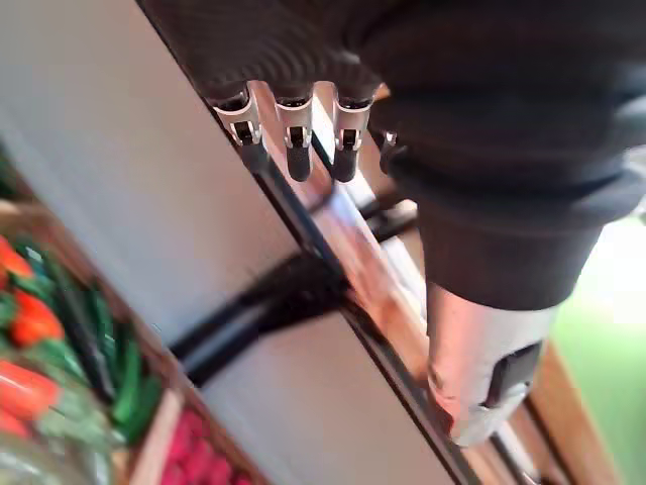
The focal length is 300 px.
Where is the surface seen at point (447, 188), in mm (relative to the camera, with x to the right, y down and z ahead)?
(23, -12, 60)

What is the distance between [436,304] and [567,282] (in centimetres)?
3.0

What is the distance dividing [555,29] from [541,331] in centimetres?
6.9

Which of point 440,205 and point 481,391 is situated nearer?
point 440,205

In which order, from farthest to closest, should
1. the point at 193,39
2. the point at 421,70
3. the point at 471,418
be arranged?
the point at 471,418, the point at 193,39, the point at 421,70

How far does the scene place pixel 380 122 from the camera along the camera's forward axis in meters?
0.07

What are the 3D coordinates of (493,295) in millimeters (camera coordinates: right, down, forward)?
(38, 10, 72)

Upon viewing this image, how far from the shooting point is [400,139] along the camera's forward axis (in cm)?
6.6

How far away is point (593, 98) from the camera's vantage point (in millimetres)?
43

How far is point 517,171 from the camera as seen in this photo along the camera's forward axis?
5.2cm

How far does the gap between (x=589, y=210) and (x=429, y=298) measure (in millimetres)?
43

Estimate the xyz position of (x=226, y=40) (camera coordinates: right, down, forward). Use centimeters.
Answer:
(-2.5, -5.0, 7.3)

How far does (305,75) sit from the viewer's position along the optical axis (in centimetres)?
8.1

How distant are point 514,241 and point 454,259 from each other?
0.01 m

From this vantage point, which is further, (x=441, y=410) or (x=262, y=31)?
(x=441, y=410)

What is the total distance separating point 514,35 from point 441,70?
11 mm

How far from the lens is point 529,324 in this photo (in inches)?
3.00

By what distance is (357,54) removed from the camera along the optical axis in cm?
6.2

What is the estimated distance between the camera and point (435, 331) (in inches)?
3.59

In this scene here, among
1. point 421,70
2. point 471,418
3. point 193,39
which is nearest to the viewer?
point 421,70

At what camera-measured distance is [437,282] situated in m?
0.08

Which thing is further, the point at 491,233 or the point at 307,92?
the point at 307,92
